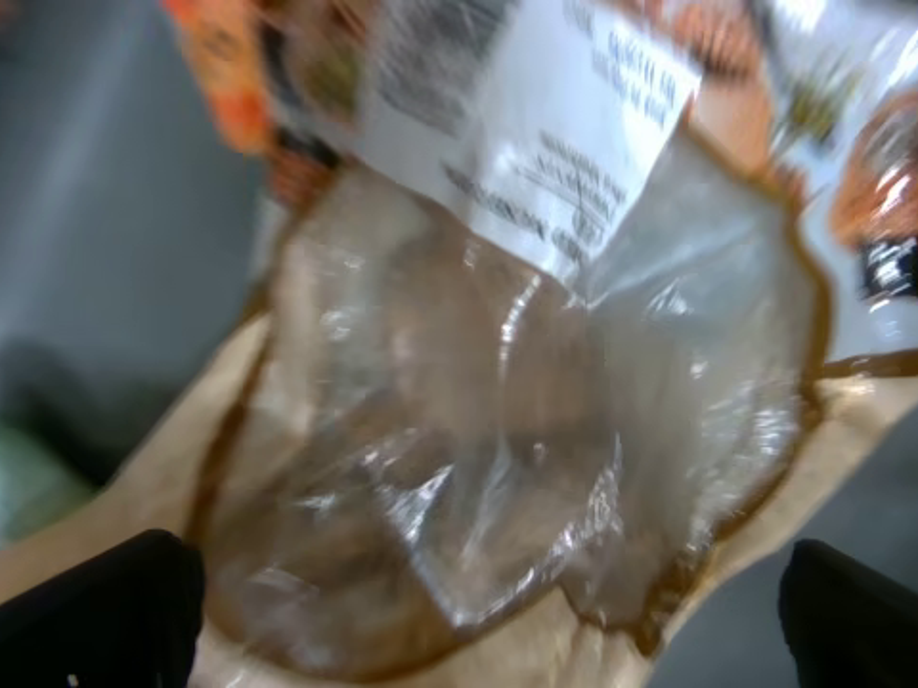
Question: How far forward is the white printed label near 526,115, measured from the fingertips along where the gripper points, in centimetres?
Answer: 5.4 centimetres along the approach axis.

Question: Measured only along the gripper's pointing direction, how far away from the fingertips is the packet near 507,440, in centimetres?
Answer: Still 4.3 centimetres.

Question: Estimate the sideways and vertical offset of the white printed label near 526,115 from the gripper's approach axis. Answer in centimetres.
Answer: The gripper should go 0.7 centimetres right and 6.0 centimetres up.

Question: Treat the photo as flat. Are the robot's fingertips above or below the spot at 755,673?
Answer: The robot's fingertips appear above the spot at 755,673 in the photo.

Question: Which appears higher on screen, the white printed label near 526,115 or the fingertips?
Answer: The white printed label near 526,115 is higher in the shot.

